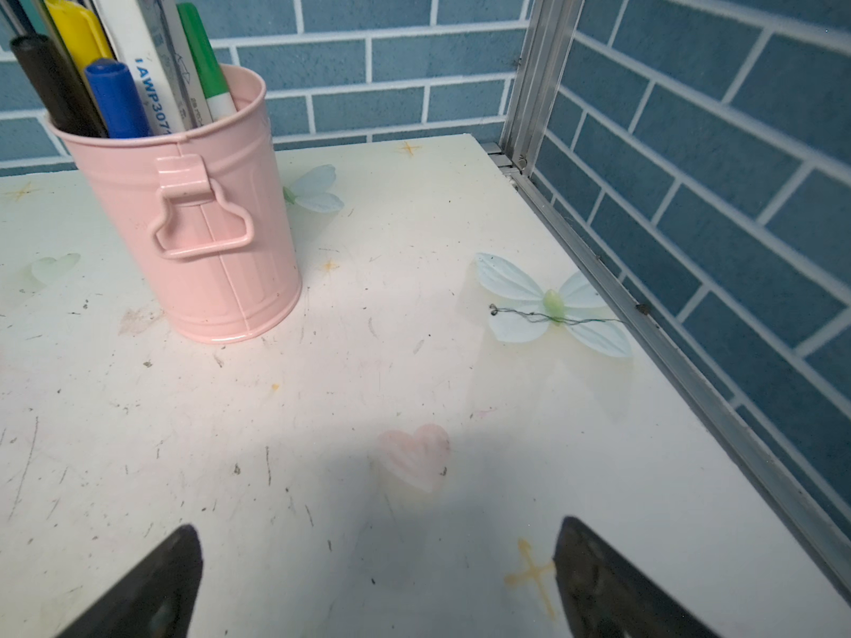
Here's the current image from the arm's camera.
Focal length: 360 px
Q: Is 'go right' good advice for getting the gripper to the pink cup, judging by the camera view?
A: No
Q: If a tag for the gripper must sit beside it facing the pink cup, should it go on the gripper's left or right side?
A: Left
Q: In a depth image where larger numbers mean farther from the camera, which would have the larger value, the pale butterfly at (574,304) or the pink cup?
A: The pale butterfly
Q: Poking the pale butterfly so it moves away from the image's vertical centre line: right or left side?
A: Left
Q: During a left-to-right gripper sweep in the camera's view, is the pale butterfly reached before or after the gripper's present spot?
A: After
